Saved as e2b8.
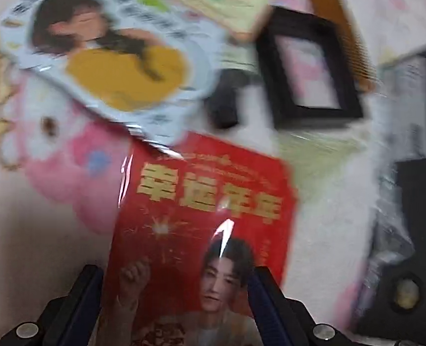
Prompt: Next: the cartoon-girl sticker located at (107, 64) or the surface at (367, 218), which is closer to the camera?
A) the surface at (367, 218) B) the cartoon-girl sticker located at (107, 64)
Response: B

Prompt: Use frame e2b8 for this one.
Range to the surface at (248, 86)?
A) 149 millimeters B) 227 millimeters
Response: A

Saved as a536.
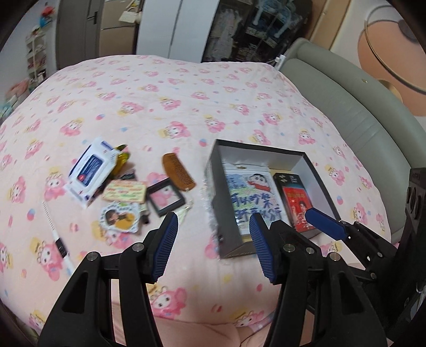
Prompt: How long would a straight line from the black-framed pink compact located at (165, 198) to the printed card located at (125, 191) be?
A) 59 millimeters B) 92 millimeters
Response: B

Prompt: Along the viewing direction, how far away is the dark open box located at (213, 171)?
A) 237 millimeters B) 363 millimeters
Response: B

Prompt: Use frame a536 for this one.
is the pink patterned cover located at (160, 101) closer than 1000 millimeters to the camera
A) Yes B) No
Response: A

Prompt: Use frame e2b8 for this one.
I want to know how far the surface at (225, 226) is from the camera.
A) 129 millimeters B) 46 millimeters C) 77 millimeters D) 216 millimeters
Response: A

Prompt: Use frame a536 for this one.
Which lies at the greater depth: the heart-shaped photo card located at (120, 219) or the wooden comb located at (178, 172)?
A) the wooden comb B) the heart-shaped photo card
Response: A

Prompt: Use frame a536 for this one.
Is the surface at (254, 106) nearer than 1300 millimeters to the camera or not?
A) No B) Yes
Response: B

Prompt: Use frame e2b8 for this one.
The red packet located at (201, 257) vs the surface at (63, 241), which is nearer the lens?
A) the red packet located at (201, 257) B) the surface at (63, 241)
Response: B

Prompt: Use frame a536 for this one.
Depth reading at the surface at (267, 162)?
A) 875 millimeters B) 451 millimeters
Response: B

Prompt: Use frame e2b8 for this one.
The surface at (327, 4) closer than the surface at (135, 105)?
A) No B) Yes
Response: A

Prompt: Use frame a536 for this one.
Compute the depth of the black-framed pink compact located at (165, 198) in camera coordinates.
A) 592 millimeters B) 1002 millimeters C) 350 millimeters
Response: C

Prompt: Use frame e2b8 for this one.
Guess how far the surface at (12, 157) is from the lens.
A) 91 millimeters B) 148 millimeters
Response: A

